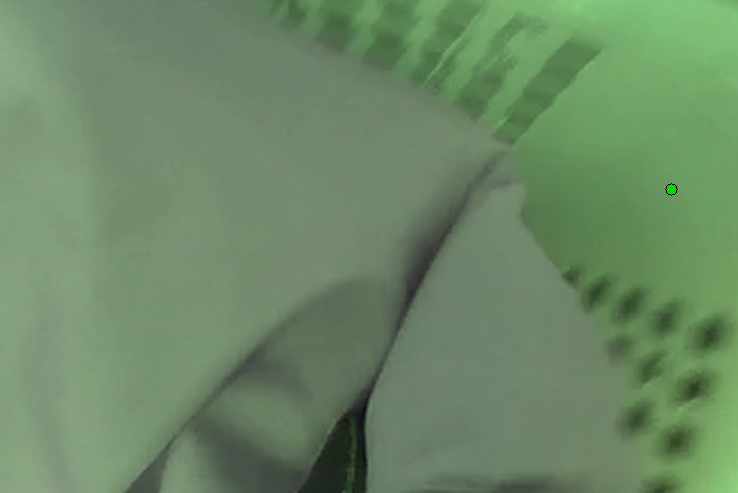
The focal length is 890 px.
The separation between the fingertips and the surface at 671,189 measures 6.9 cm.
